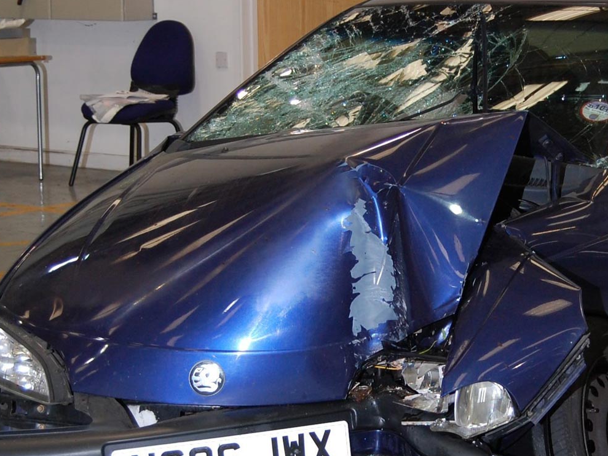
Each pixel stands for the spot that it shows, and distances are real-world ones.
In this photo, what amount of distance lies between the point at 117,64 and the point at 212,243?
7.84 meters

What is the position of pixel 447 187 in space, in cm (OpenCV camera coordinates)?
(30, -9, 297)

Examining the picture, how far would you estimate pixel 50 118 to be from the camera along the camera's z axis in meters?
11.2

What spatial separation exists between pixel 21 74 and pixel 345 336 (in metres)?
8.89

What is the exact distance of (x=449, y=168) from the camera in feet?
9.86

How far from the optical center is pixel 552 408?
9.32 ft

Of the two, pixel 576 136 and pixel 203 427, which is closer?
pixel 203 427

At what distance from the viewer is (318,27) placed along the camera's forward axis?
14.1 ft

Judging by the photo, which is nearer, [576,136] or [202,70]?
[576,136]

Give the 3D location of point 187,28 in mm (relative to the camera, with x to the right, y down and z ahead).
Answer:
(-821, -1410, 10139)

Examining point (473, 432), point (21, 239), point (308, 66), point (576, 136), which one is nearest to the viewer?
point (473, 432)

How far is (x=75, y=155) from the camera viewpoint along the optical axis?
1041cm

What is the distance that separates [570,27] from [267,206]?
3.72 ft

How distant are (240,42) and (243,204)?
22.9ft

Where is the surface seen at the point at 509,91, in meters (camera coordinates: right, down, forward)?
(0.54, -0.36, 3.68)

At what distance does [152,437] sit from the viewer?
109 inches

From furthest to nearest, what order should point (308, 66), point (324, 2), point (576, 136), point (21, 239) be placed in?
1. point (324, 2)
2. point (21, 239)
3. point (308, 66)
4. point (576, 136)

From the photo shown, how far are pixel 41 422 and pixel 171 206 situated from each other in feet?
1.87

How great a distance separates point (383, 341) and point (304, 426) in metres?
0.26

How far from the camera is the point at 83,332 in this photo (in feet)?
9.84

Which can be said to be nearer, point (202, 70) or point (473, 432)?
point (473, 432)

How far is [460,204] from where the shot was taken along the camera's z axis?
295 cm

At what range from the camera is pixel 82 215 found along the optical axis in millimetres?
3486
